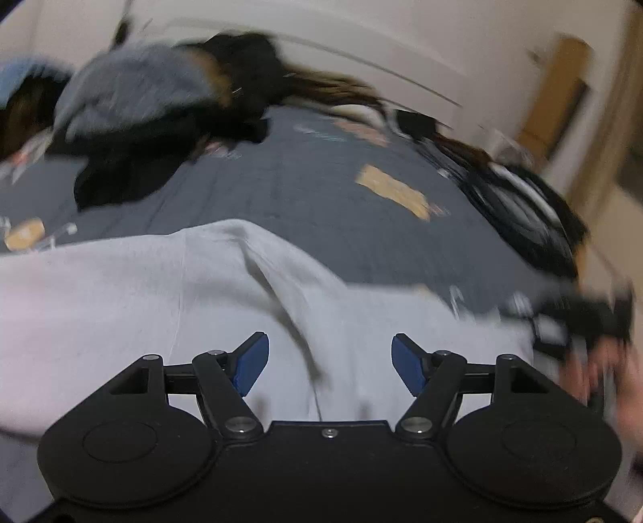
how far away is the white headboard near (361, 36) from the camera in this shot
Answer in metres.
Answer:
Approximately 1.243 m.
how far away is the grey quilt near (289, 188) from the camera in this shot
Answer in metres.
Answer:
Approximately 0.536 m.
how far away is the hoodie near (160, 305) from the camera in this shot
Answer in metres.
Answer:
Approximately 0.233 m.
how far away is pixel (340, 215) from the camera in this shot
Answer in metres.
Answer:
Approximately 0.523 m.
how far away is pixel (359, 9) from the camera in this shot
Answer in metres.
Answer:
Approximately 1.151 m.
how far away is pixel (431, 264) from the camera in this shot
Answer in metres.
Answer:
Approximately 0.502 m.
